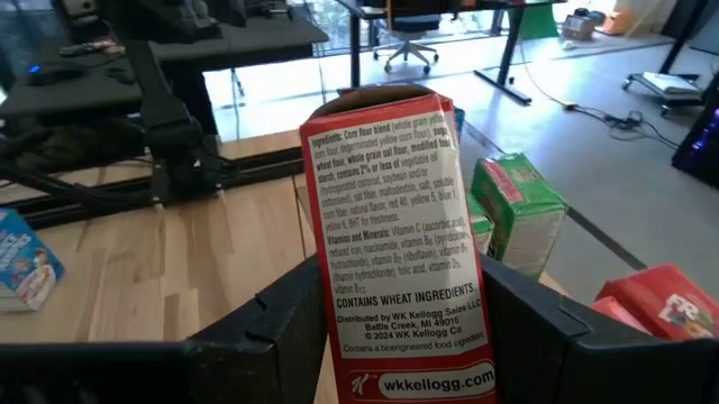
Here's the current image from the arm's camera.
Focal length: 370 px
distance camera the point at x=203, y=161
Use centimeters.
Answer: approximately 68.2 centimeters
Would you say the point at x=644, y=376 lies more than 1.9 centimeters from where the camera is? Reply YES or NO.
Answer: YES
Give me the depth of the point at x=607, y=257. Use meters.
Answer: approximately 1.682 meters
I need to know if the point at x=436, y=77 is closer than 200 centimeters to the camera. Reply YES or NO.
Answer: NO
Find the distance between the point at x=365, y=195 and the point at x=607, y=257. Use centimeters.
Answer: approximately 196.5 centimeters
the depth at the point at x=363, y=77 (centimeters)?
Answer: approximately 324.7 centimeters
